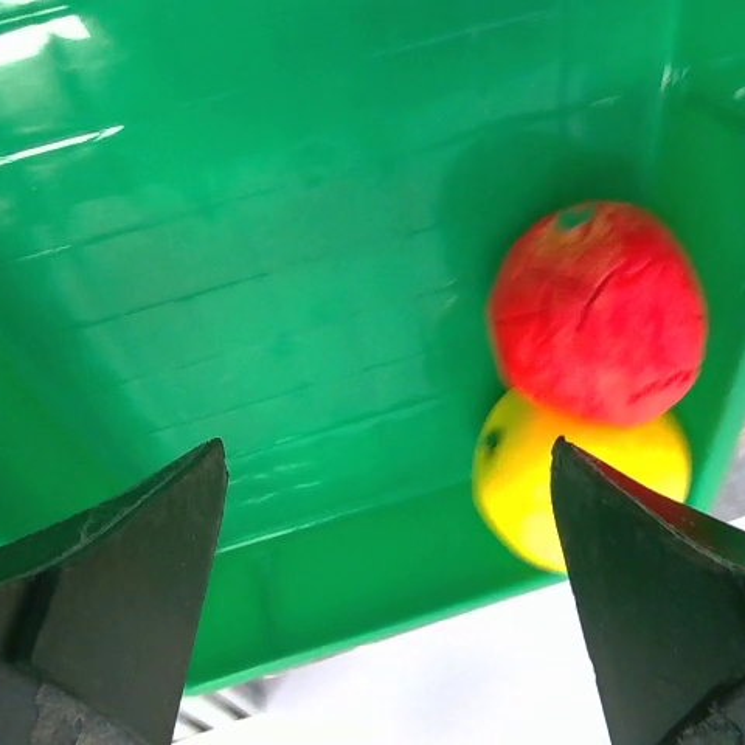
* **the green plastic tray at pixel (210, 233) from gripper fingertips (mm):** 89
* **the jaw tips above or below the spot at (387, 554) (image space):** above
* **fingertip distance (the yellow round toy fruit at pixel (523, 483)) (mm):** 86
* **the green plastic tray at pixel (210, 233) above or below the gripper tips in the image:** above
